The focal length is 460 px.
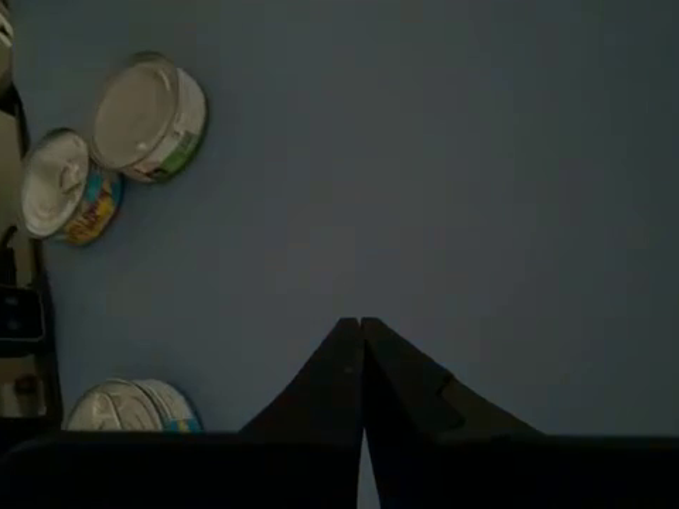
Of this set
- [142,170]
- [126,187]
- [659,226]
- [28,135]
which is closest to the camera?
[659,226]

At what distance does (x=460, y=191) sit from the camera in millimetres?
236

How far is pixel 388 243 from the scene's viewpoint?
0.246 meters

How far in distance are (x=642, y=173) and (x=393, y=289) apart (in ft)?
0.398

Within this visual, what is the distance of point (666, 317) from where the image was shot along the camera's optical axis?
7.59 inches

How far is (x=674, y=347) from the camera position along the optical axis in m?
0.190

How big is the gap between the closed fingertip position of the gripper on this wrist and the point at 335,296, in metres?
0.142

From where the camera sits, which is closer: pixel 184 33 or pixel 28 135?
pixel 184 33

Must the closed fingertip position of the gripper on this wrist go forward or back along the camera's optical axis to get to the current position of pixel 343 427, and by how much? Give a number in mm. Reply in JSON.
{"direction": "back", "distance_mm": 51}

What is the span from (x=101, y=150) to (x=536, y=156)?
10.64 inches

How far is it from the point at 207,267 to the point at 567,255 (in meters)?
0.203

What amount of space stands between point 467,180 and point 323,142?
8.8 cm

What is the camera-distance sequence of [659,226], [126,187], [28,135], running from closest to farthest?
1. [659,226]
2. [126,187]
3. [28,135]

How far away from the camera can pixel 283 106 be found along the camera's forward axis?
290 mm

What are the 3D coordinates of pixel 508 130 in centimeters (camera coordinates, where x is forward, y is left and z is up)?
(23.2, -8.3, 6.1)

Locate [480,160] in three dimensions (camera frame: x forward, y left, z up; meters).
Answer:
(0.235, -0.070, 0.047)

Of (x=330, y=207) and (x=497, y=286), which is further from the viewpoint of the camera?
(x=330, y=207)

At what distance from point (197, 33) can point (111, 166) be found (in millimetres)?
121

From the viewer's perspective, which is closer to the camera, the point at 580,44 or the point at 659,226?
the point at 659,226

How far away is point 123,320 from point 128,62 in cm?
18.0

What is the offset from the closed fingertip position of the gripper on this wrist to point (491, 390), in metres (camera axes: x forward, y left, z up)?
(0.103, -0.065, -0.043)

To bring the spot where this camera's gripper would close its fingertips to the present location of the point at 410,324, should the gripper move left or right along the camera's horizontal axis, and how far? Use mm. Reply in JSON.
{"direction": "right", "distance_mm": 31}

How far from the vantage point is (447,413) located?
2.52 inches

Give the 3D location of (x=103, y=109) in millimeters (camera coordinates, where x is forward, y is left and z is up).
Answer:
(311, 164, 101)

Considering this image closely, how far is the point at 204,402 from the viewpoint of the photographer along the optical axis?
0.271 metres

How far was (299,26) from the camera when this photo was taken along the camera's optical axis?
297mm

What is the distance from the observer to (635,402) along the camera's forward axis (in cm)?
19.1
